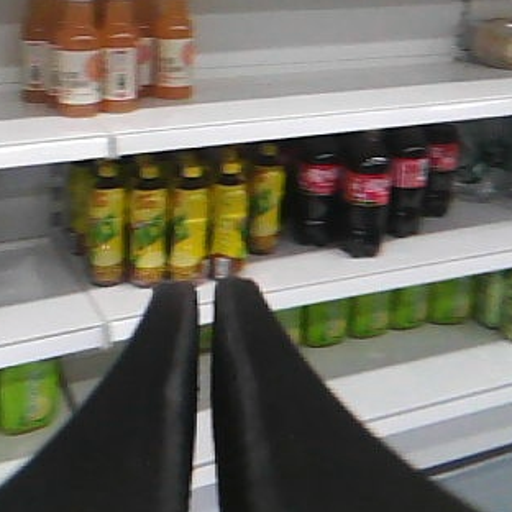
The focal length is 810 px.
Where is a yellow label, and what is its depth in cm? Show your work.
Position in the image: (232, 201)
Edges: (229, 256), (231, 186)
Size in the image = √((231 - 229)² + (256 - 186)²) = 70 px
Physical size ≈ 12.1 cm
Distance = focal length × physical size / size in the image = 810 × 12.1 / 70 = 140.0 cm
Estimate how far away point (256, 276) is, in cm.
138.1
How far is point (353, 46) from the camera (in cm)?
161.2
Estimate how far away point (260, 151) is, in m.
1.423
